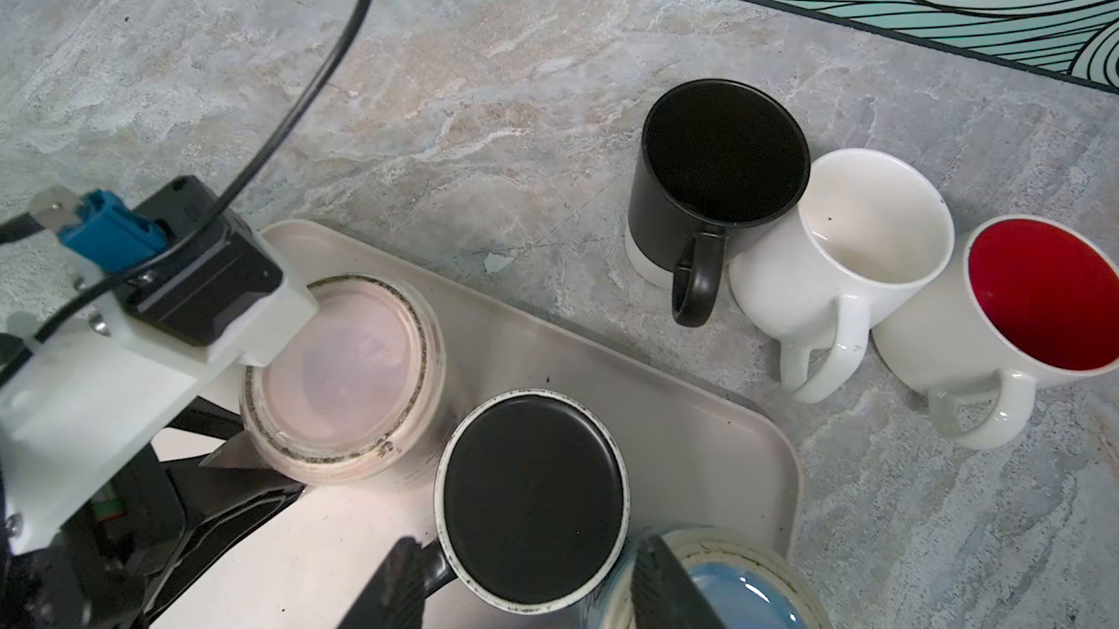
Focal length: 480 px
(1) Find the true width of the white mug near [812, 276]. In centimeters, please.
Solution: 7.5 centimeters
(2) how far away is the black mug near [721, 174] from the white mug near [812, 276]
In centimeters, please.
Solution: 8.4 centimeters
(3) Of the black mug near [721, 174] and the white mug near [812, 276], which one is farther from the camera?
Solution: the black mug
